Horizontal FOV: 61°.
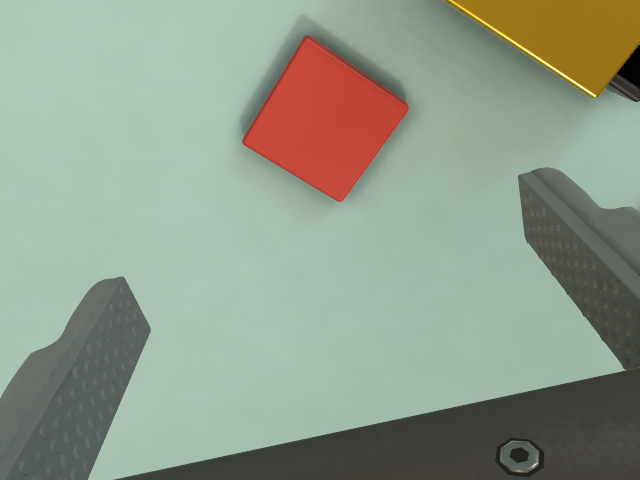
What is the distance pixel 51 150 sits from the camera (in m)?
0.256

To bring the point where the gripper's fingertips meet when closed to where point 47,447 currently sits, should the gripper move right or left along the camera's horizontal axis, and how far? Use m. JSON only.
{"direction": "left", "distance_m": 0.054}

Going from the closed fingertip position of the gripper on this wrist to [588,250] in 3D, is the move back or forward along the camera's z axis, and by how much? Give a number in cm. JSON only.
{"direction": "back", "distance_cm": 4.7}

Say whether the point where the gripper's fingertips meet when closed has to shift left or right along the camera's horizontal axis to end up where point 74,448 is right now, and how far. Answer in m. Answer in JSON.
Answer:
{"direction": "left", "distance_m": 0.052}

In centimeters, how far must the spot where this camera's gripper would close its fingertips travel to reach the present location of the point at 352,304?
14.9

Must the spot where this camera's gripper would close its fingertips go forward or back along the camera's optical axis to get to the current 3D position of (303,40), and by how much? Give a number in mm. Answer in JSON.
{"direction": "forward", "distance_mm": 73}

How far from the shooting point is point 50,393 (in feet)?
0.368

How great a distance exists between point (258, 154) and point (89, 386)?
15.5cm

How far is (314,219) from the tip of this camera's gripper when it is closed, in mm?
122

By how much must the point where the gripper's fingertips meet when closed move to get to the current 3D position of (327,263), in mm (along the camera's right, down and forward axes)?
(3, 8, 133)

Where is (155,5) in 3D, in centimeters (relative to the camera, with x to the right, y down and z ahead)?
(-6.9, -9.8, 22.8)

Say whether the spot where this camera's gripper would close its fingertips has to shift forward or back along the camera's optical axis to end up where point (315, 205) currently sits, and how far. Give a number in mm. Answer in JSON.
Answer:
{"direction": "forward", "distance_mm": 118}

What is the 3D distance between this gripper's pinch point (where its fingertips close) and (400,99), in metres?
0.115

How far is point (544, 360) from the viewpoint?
0.318 meters

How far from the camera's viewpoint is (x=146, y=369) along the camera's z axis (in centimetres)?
31.7

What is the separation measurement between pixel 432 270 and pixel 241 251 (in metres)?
0.101

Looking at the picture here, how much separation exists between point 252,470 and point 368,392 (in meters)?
0.274

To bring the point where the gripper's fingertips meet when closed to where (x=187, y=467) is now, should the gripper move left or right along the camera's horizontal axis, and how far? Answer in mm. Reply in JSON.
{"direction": "left", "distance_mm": 17}

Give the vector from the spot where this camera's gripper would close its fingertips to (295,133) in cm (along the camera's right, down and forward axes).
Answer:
(-1.2, -5.2, 9.1)

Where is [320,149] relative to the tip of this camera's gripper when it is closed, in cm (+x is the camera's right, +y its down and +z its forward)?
(0.0, -4.6, 9.4)
